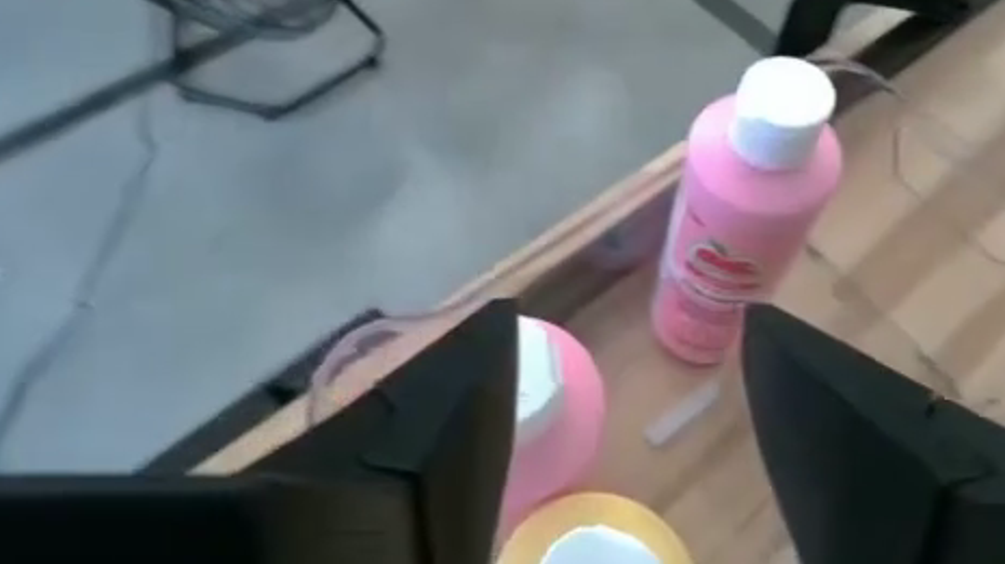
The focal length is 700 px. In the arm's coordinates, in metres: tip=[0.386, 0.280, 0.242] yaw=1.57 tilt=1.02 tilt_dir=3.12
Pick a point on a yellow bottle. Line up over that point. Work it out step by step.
Yellow bottle: at (593, 562)
Where the gripper would land: (602, 496)
Gap right in the image: about -0.004 m
Gap up in the image: about -0.019 m
Image right, in the arm's axes = (cos(yaw), sin(yaw)) = (cos(1.57), sin(1.57)) = (0.001, 1.000)
Image up, in the arm's axes = (-sin(yaw), cos(yaw)) = (-1.000, 0.001)
Move = gap right * image right + gap up * image up = -0.004 * (0.001, 1.000) + (-0.019) * (-1.000, 0.001) = (0.019, -0.004) m
Target = tip + move = (0.386, 0.280) + (0.019, -0.004) = (0.405, 0.276) m
Distance to move = sqrt(0.019^2 + (-0.004)^2) = 0.019 m
Lined up to begin with (within 0.02 m)? 0.019 < 0.02, so yes
